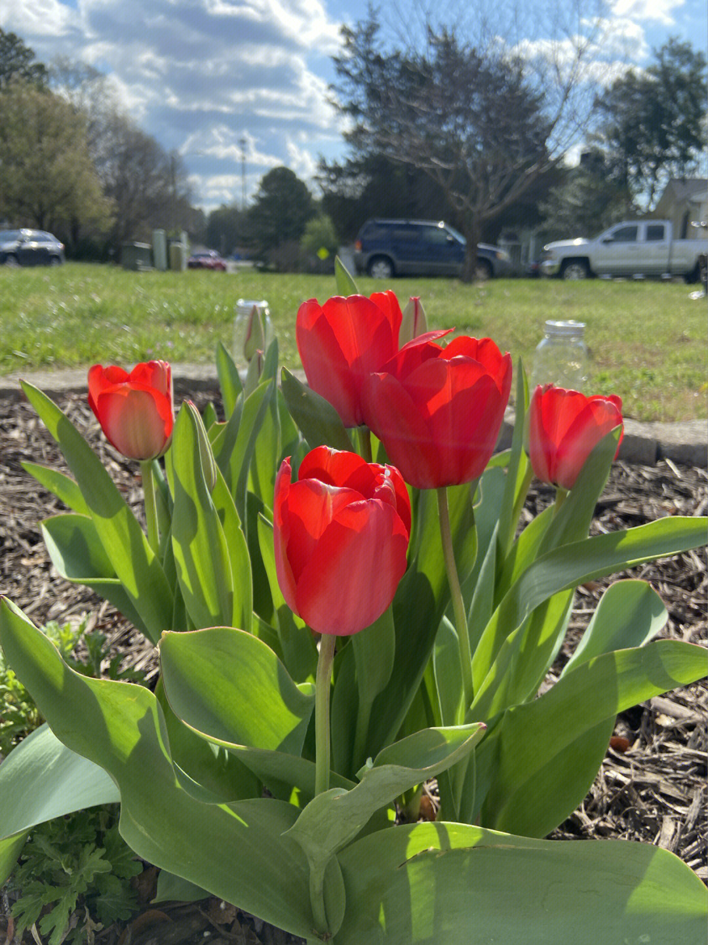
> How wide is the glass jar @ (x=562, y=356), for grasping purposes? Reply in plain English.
8.5 centimetres, roughly.
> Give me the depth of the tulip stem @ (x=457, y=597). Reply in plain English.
The depth is 58.8 centimetres.
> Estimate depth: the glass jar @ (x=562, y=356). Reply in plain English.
The glass jar @ (x=562, y=356) sits about 157.2 centimetres away.
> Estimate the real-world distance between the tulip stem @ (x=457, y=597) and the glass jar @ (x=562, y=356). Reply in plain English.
I get 104.8 centimetres.
